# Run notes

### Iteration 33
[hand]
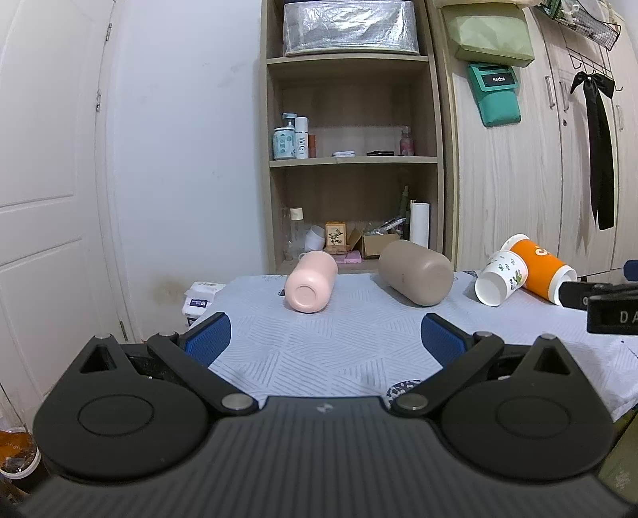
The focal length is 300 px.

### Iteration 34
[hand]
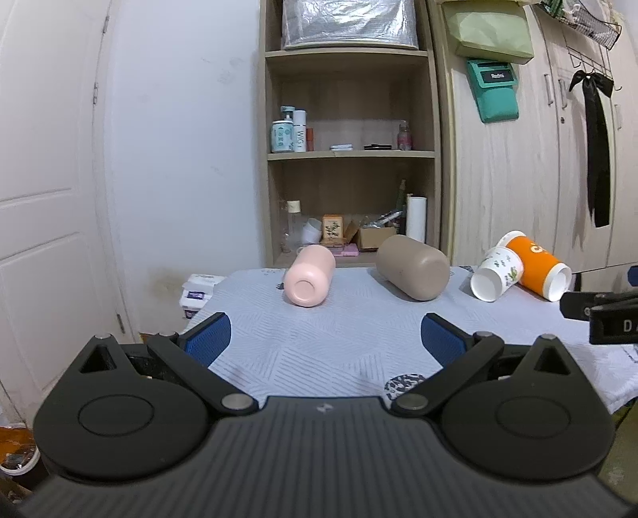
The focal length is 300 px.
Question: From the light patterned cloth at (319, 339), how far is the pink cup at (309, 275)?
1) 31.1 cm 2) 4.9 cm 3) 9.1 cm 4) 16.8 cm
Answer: 3

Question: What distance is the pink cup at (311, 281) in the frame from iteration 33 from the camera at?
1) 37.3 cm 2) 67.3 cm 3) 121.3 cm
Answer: 1

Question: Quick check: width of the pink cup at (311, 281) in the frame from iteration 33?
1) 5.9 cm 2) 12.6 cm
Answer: 1

